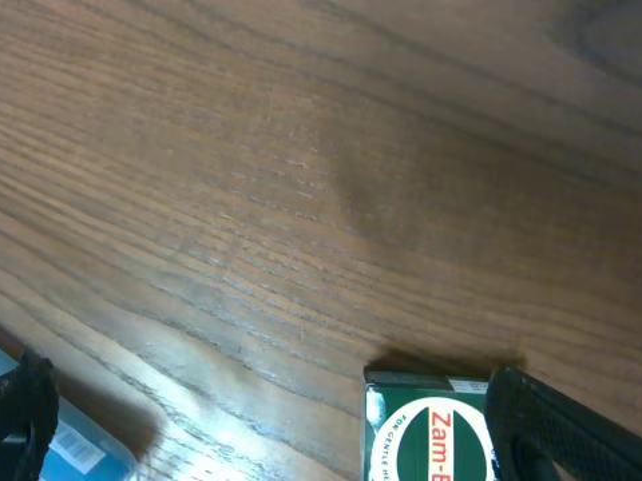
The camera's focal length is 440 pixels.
Operator: how far left or right do the fingers have to go to be in line with the dark green Zam-Buk box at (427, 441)
In cm, please. Reply in plain English.
Robot: It's 6.5 centimeters to the right.
Operator: Distance of the dark green Zam-Buk box from the lens? In cm, please. Reply in plain English.
Robot: 18.0 centimeters from the camera.
Operator: in the cam frame, jaws up or down toward the dark green Zam-Buk box
Reply in plain English.
Robot: Down in the wrist-cam view.
